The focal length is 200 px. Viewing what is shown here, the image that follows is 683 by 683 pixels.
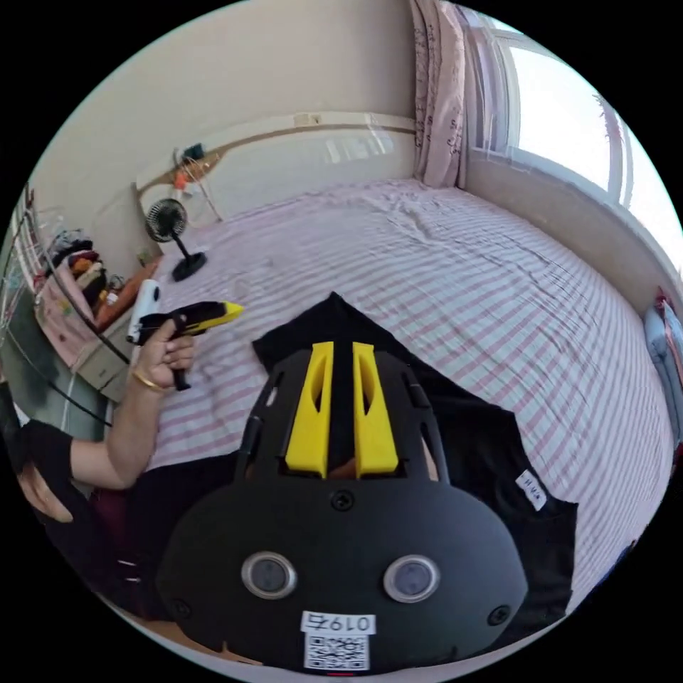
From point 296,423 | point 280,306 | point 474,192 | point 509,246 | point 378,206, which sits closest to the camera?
point 296,423

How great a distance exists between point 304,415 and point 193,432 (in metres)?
0.342

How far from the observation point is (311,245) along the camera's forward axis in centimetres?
57.8

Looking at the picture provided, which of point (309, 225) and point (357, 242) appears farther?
point (309, 225)

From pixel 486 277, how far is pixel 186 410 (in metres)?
0.738

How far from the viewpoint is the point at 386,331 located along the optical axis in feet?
1.149

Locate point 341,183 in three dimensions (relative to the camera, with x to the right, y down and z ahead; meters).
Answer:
(-0.019, -1.047, 1.029)

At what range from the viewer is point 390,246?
53.4cm

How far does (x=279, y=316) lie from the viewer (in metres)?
0.404

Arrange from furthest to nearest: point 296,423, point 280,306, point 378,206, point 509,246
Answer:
point 378,206 > point 509,246 > point 280,306 > point 296,423

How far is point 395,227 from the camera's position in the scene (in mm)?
620

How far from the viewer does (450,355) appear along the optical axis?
1.010ft

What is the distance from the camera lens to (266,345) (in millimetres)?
359

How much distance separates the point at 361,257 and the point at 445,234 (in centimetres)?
34.1

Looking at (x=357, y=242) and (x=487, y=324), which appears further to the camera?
(x=357, y=242)

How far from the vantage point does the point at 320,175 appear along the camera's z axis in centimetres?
94.8

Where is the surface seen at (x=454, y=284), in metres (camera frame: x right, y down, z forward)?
(0.254, -0.141, 0.404)

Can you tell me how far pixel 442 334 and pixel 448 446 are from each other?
0.192 m

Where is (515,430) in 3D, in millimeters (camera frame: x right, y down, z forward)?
(265, 129, 223)

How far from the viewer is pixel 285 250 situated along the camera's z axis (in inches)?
22.77

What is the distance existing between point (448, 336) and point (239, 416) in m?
0.381

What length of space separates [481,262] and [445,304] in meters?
0.251

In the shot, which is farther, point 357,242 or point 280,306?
point 357,242
